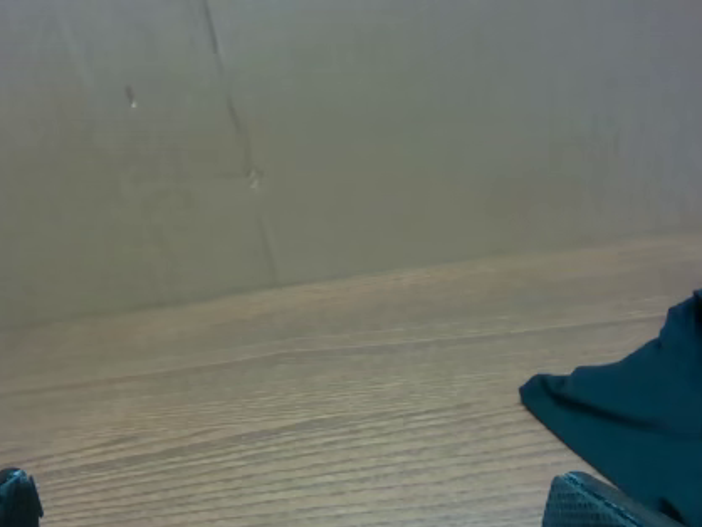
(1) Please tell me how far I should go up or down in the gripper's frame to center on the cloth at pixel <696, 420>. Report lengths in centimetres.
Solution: down by 13.0 cm
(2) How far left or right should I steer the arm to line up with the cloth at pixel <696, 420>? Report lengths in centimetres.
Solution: right by 24.4 cm
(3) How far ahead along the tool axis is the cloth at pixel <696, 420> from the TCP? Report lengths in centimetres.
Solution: 19.6 cm
